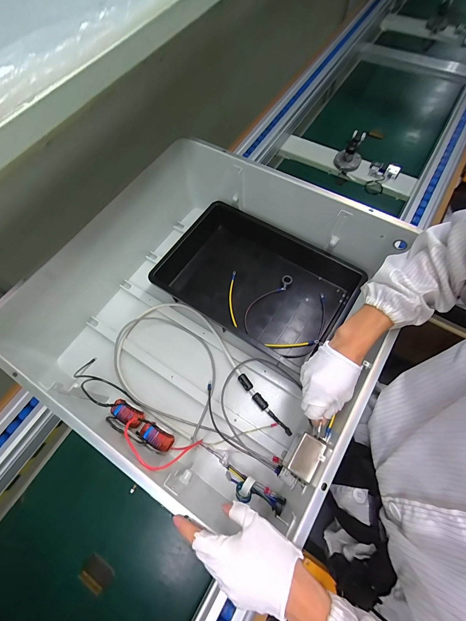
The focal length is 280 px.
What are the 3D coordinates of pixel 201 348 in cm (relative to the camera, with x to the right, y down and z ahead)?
(-7.9, 9.2, 67.1)

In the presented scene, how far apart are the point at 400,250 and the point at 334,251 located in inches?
5.70

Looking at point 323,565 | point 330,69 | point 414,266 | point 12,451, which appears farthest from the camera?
point 330,69

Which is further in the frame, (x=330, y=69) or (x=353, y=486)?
(x=330, y=69)

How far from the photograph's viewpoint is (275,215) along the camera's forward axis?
70.4 cm

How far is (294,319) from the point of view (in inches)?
26.73

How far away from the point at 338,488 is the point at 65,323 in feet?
2.22

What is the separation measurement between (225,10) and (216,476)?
4.977 feet

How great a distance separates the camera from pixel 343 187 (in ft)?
3.96

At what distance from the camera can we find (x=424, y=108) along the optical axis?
1707 millimetres

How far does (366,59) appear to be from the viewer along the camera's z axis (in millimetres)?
1602

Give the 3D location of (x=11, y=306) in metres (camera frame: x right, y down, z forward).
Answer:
(-0.453, -0.008, 0.560)

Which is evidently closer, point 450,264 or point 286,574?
point 286,574

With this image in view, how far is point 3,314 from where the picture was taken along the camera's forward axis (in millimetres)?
544

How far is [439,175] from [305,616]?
1200 mm

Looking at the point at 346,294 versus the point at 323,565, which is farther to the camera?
the point at 346,294

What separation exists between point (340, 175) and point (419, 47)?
1.31 metres

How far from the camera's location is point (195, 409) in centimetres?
60.9

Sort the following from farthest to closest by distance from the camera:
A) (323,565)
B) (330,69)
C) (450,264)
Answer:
(330,69), (323,565), (450,264)

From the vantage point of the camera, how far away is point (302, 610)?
28.4cm

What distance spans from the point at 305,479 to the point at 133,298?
0.57 meters

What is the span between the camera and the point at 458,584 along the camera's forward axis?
239mm

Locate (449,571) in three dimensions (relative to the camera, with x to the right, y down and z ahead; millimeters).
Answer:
(200, 242, 249)
